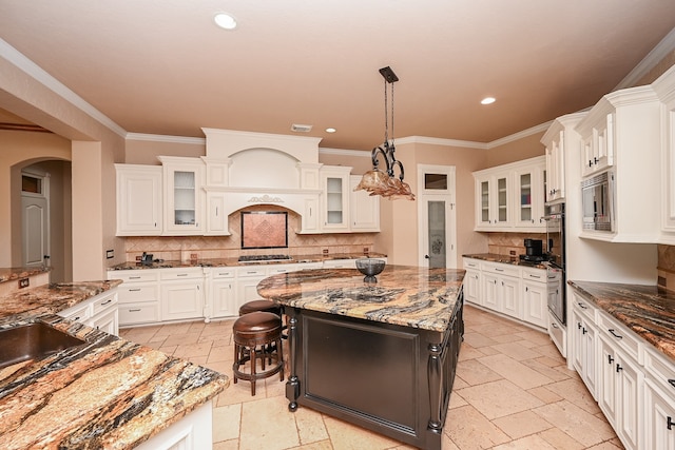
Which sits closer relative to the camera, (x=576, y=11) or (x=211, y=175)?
(x=576, y=11)

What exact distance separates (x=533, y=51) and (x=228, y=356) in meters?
4.02

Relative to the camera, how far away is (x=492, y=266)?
14.3 ft

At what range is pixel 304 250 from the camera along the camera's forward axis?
17.1 ft

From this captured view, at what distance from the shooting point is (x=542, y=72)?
8.93 ft

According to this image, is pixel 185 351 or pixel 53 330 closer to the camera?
pixel 53 330

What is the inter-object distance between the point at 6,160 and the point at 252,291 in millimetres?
3779

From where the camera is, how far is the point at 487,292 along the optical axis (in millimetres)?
4426

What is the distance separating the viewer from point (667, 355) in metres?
1.33

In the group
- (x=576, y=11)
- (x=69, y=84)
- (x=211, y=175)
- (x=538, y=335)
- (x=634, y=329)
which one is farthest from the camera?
(x=211, y=175)

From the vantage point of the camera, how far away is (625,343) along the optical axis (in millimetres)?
1724

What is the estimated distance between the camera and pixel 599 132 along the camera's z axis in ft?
7.73

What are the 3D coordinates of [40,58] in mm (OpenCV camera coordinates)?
(-2481, -1392, 2447)

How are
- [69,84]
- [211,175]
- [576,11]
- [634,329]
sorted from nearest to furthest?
1. [634,329]
2. [576,11]
3. [69,84]
4. [211,175]

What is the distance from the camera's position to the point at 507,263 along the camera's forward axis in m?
4.07

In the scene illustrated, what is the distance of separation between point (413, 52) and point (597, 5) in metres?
1.18

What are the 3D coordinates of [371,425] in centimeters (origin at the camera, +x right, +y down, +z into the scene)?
(22, 131, 192)

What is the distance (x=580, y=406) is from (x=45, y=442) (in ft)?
10.3

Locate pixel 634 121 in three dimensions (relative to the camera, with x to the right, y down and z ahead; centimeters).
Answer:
(206, -72, 203)

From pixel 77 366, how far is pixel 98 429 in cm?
56

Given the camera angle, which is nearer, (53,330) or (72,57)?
(53,330)

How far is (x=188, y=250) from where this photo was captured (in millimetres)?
4605

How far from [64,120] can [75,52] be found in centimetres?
99
